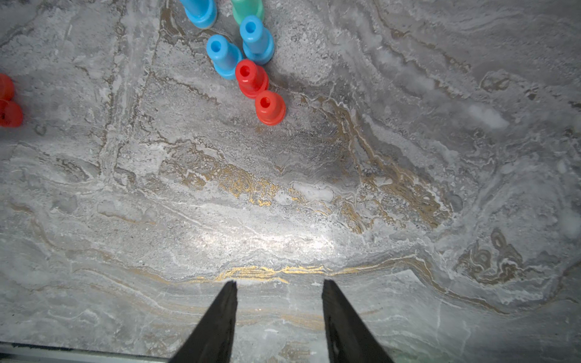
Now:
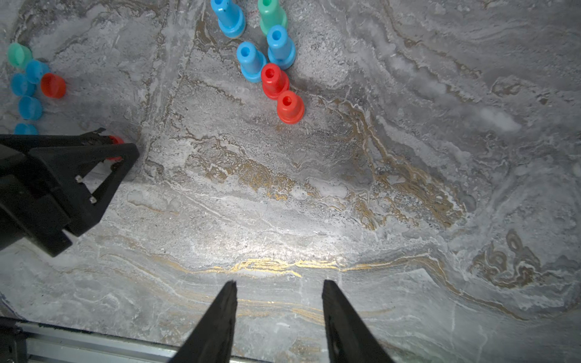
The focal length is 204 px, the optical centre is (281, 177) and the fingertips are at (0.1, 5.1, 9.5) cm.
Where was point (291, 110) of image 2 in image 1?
[271, 112]
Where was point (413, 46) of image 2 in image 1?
[400, 37]
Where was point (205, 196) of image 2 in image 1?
[183, 204]
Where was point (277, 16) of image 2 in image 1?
[251, 3]
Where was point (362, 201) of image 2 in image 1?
[348, 204]
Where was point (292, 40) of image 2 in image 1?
[270, 31]
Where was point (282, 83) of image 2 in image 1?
[259, 81]
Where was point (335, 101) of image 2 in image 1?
[318, 99]
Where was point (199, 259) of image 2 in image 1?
[181, 270]
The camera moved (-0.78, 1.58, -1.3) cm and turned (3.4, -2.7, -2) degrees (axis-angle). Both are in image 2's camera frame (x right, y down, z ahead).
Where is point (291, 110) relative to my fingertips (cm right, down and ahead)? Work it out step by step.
Same point in image 1: (271, 112)
Lens distortion: small
Without the rotation = (271, 112) rotated by (-3.4, 2.7, 2) degrees = (283, 125)
Disparity in y = 125 − 110 = 15 px
Pixels from centre = 125 − 177 = -52 px
Depth = (focal length × move down − pixels from centre × move ahead) / disparity = (204 × 1.58 − (-52) × (-1.3)) / 15 = (322.32 − 67.6) / 15 = 254.72 / 15 = 17.0 cm
Right of the camera ≈ 0.8 cm
Down from the camera ≈ -5.2 cm
Offset = (right, down, depth) − fingertips = (0.8, -5.2, 17.0) − (0.1, 5.1, 9.5) = (0.7, -10.3, 7.5) cm
Is that point where the fingertips would close? no
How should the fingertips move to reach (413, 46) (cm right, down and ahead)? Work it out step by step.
Same point in image 1: (400, 37)
Lens distortion: small
Without the rotation = (400, 37) rotated by (-3.4, 2.7, 2) degrees = (413, 55)
Disparity in y = 55 − 46 = 9 px, too small to triangulate
Depth by eye ≈ 18.4 cm
Right of the camera ≈ 11.9 cm
Down from the camera ≈ -11.1 cm
Offset = (right, down, depth) − fingertips = (11.9, -11.1, 18.4) − (0.1, 5.1, 9.5) = (11.8, -16.2, 8.9) cm
Is that point where the fingertips would close? no
